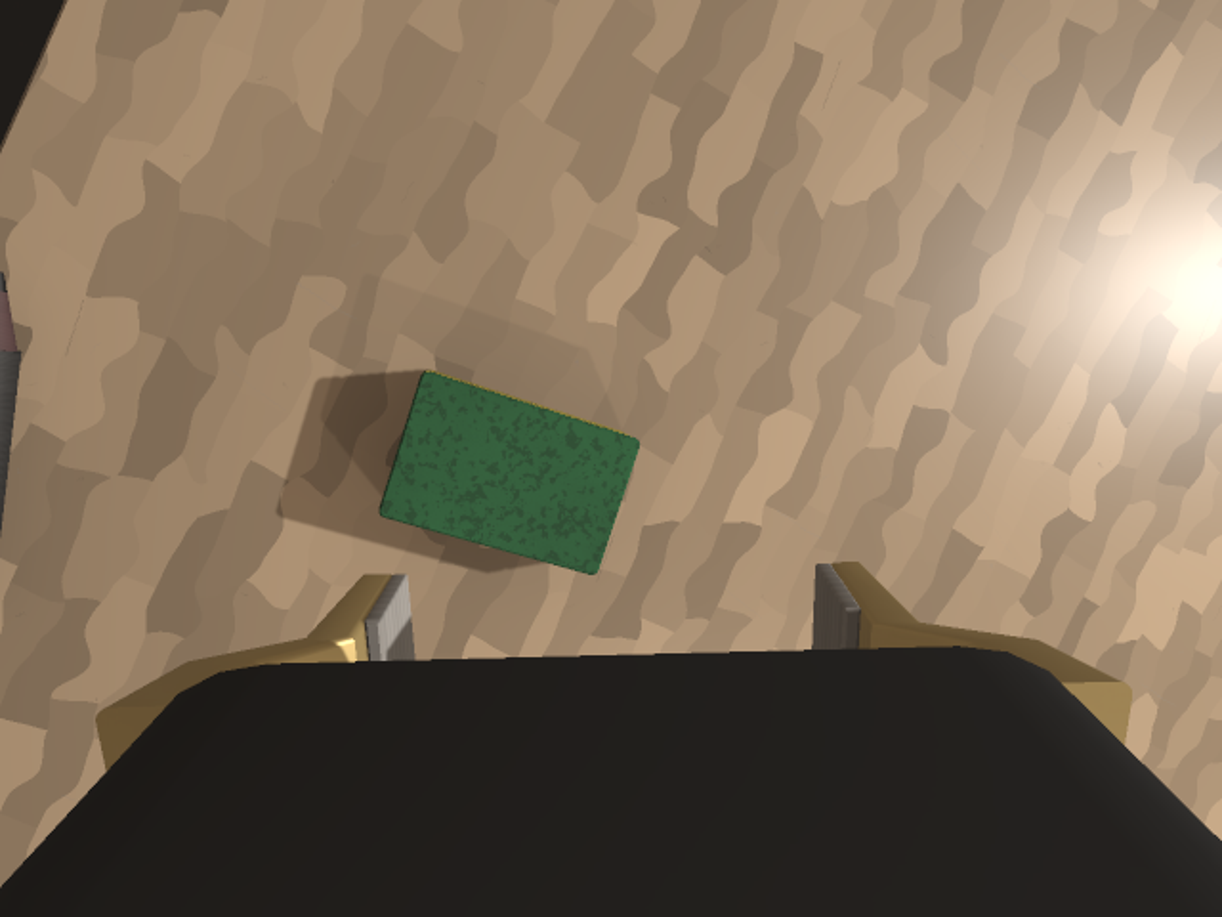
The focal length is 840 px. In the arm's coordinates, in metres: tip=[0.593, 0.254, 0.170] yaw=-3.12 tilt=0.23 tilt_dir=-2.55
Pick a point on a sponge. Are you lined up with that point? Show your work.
Sponge: pixel (508, 474)
Where the gripper would land: (510, 460)
Error right in the picture: about -0.001 m
Error up in the picture: about -0.005 m
Picture right, in the arm's axes = (cos(yaw), sin(yaw)) = (cos(-3.12), sin(-3.12)) = (-1.000, -0.022)
Picture up, in the arm's axes = (-sin(yaw), cos(yaw)) = (0.022, -1.000)
Move = error right * picture right + error up * picture up = -0.001 * (-1.000, -0.022) + (-0.005) * (0.022, -1.000) = (0.001, 0.005) m
Goal = tip + move = (0.593, 0.254) + (0.001, 0.005) = (0.594, 0.259) m
Distance to move = sqrt(0.001^2 + 0.005^2) = 0.005 m
Lined up (within 0.02 m)? 0.005 < 0.02, so yes
